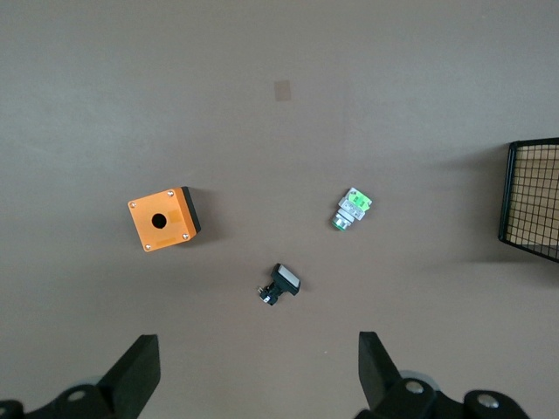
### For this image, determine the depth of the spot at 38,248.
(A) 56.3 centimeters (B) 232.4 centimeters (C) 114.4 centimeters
(A) 56.3 centimeters

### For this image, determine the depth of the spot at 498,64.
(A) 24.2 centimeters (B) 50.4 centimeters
(B) 50.4 centimeters

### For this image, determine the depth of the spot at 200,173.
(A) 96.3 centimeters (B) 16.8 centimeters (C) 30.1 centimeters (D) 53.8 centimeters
(D) 53.8 centimeters

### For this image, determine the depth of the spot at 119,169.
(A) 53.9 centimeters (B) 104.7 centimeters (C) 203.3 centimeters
(A) 53.9 centimeters

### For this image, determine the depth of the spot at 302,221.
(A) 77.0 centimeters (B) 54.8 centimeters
(B) 54.8 centimeters

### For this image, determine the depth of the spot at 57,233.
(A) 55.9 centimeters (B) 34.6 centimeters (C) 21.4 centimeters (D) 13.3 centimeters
(A) 55.9 centimeters

